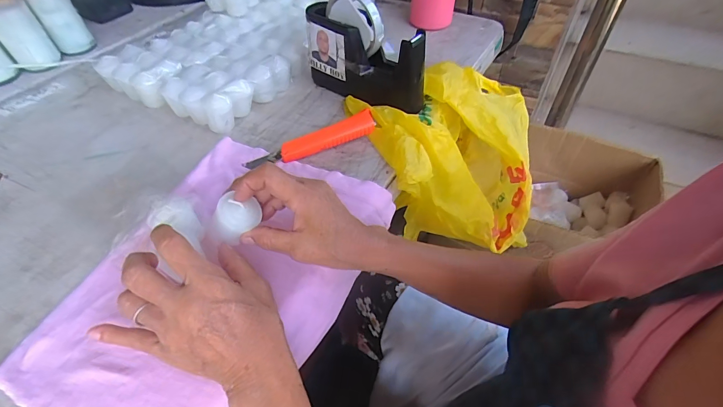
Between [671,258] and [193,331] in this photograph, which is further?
[193,331]

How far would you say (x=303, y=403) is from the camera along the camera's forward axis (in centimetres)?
24.3

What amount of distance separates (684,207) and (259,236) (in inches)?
11.60

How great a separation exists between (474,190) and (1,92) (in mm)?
771

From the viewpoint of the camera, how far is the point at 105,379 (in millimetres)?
277

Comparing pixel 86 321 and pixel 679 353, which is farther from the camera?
pixel 86 321

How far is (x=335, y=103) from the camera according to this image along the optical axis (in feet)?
1.69

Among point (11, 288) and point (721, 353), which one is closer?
point (721, 353)

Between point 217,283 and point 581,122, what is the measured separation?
4.233 feet

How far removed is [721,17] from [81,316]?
1.67 meters

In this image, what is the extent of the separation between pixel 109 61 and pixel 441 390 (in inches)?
25.74

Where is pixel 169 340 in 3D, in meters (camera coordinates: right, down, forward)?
(-0.133, 0.095, 0.246)

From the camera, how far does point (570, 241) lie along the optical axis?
0.58 metres

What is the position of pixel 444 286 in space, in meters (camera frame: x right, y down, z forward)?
(0.079, 0.079, 0.339)

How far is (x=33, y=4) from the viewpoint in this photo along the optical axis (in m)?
0.60

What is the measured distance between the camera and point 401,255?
0.32m

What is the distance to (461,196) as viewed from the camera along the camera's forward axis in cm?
49.5

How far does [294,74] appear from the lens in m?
0.56

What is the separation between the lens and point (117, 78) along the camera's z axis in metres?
0.51

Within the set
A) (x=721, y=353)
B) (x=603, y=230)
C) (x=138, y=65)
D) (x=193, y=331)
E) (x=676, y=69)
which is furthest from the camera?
(x=676, y=69)

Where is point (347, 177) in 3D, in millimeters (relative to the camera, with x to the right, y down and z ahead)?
(-16, -30, 413)

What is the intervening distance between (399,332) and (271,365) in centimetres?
24.5

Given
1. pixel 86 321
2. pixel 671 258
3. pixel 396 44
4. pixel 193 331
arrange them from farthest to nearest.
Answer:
pixel 396 44 > pixel 86 321 > pixel 193 331 > pixel 671 258
